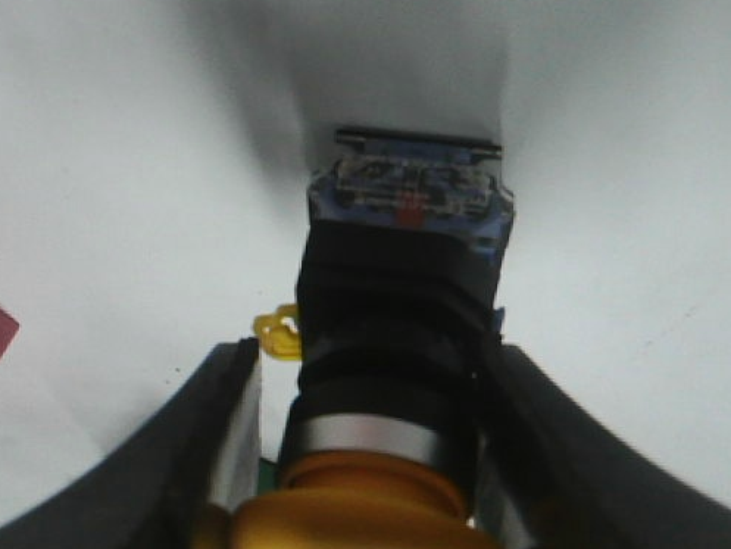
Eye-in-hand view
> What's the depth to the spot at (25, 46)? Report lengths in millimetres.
138 millimetres
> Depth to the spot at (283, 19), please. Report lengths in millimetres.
125 millimetres
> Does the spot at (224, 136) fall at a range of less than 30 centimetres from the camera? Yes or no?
Yes
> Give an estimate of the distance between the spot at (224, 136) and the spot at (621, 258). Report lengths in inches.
3.4 inches
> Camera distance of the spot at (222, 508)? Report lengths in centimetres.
9.9 centimetres
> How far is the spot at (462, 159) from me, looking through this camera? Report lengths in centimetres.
13.1 centimetres
